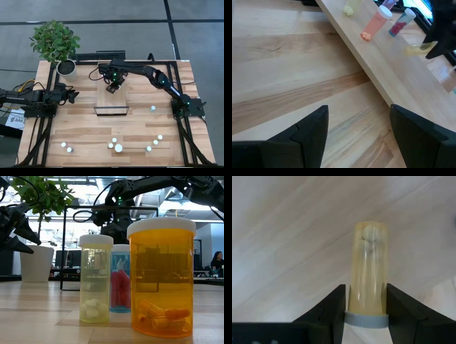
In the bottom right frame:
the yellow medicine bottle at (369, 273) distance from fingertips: 2.2 centimeters.
